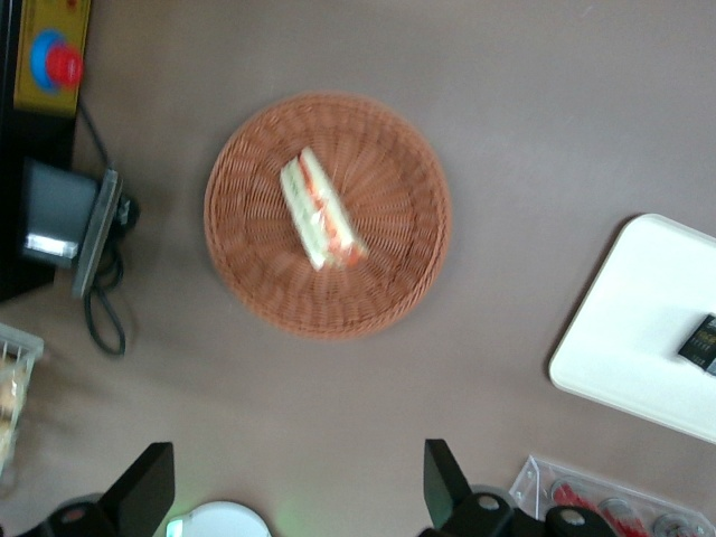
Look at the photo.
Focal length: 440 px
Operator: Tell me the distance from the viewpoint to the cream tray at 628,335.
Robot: 24 inches
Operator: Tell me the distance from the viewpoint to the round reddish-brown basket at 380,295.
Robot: 22 inches
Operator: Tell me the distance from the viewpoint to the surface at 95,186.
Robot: 20 inches
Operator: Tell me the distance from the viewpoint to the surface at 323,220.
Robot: 18 inches
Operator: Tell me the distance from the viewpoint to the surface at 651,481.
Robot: 27 inches
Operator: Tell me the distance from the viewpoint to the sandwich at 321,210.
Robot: 18 inches
